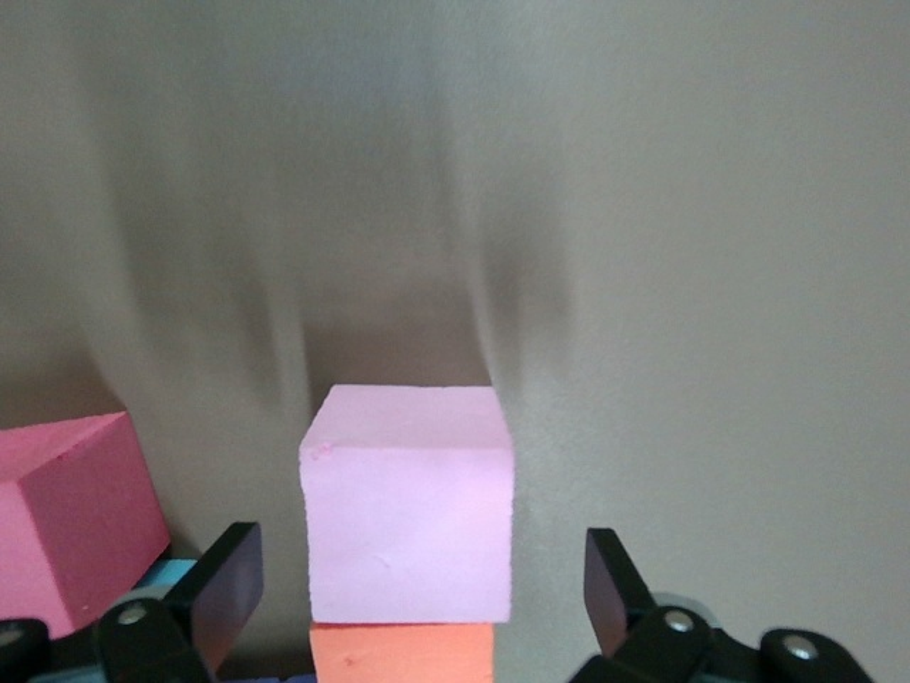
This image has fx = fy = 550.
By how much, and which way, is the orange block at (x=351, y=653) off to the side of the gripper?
Roughly 0.9 in to the left for the orange block at (x=351, y=653).
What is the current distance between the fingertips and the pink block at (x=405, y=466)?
Roughly 1.3 in.
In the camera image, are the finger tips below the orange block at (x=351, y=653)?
No.
